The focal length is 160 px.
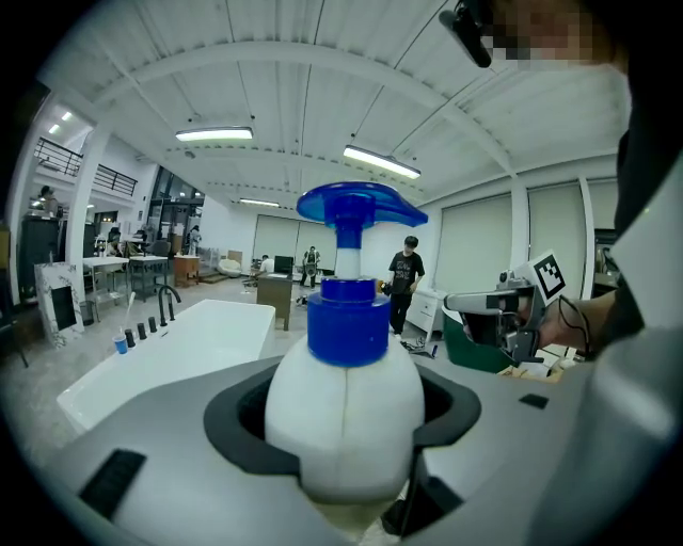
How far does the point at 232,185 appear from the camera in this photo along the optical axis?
149.83 inches

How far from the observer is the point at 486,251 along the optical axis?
2.204m

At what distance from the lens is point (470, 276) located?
8.116 ft

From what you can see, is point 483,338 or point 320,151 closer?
point 483,338

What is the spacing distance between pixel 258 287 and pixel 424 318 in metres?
2.713

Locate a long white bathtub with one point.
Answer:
(176, 357)

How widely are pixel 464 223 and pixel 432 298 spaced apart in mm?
1634

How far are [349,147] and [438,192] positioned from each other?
2.207 m

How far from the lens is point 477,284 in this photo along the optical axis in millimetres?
2316

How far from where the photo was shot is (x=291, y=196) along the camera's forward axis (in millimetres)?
4565

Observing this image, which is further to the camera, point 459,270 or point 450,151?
point 459,270

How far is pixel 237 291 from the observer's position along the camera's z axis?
3806 mm

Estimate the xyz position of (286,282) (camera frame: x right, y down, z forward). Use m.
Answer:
(-0.797, 0.103, 2.161)

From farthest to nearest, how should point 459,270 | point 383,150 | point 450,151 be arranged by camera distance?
point 459,270
point 383,150
point 450,151

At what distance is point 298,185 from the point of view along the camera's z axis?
3.793 meters

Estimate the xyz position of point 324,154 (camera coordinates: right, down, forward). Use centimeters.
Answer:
(-33.5, -210.4, 242.2)

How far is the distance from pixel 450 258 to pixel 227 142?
4.710 m

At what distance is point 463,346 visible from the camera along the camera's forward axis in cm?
166.5

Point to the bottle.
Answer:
(344, 412)
